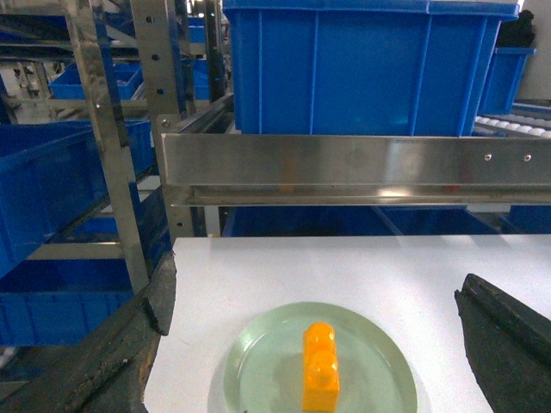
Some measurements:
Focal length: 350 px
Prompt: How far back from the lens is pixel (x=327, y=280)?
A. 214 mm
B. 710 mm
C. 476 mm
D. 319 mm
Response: C

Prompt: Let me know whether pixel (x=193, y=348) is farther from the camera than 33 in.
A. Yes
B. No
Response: B

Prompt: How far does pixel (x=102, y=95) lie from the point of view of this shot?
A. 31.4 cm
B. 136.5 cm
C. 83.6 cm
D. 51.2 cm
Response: D

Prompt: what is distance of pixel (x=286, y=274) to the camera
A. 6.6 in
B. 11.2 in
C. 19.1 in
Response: C

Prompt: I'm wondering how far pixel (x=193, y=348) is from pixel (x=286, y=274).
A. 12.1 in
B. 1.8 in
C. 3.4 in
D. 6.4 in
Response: D

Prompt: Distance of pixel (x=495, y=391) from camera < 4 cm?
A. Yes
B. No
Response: B

